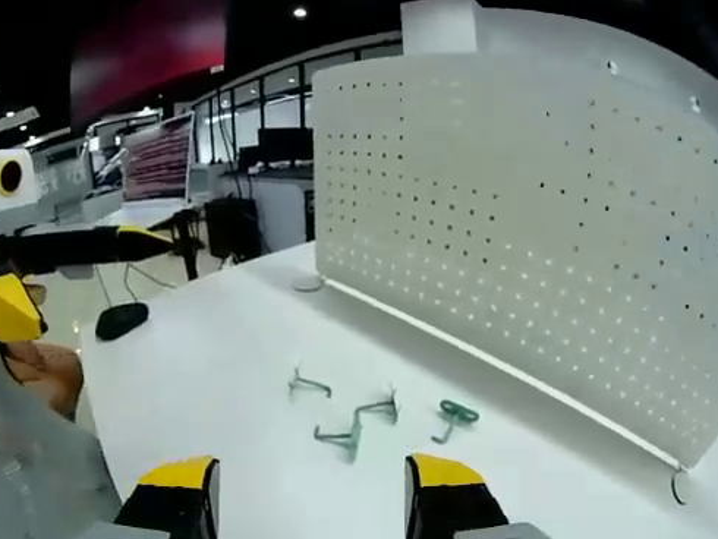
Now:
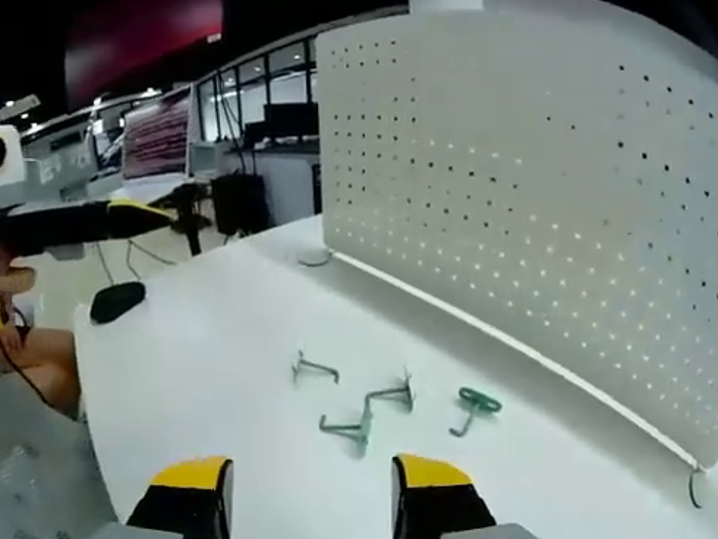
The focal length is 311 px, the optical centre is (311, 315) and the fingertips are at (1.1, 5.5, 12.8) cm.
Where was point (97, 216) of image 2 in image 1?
[106, 239]
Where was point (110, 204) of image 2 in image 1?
[119, 229]
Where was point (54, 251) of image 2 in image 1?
[66, 270]
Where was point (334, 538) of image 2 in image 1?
[329, 534]
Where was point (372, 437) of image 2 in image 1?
[361, 445]
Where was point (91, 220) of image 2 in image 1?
[101, 243]
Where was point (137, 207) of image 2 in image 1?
[143, 233]
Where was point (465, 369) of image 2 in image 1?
[445, 384]
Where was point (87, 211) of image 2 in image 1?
[97, 235]
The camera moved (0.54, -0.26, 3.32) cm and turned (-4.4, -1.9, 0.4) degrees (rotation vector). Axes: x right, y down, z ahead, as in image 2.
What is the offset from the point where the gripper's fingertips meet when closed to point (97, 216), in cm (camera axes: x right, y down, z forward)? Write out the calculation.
Match in image 1: (106, 239)
Lens distortion: too large to triangulate
Depth ≈ 16.6 cm
Right of the camera ≈ -14.5 cm
Down from the camera ≈ -6.8 cm
Offset = (right, down, depth) − fingertips = (-14.5, -6.8, 16.6) − (1.1, 5.5, 12.8) = (-15.6, -12.3, 3.8) cm
Between the fingers? no
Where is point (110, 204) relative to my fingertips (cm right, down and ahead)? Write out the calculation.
Match in image 1: (119, 229)
Lens distortion: too large to triangulate
Depth ≈ 16.7 cm
Right of the camera ≈ -13.5 cm
Down from the camera ≈ -7.5 cm
Offset = (right, down, depth) − fingertips = (-13.5, -7.5, 16.7) − (1.1, 5.5, 12.8) = (-14.6, -13.0, 3.9) cm
Between the fingers? no
